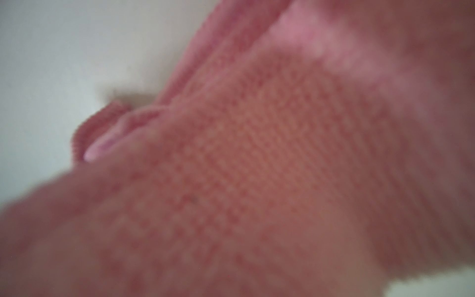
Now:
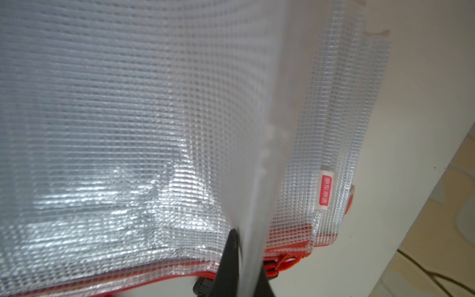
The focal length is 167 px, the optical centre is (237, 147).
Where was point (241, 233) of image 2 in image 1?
moved
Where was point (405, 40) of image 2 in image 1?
out of view
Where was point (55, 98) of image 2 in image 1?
out of view
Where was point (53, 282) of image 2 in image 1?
out of view
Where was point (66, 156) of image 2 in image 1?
out of view
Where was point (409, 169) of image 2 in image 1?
out of view
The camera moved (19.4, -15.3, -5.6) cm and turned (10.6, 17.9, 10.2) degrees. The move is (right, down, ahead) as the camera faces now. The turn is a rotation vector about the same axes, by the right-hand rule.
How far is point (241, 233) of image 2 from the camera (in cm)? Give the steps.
Match in image 1: it moved, so can't triangulate
Depth by eye ≈ 8.9 cm
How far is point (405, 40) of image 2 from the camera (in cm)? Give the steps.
Match in image 1: out of view, so can't triangulate
Depth by eye ≈ 12.8 cm
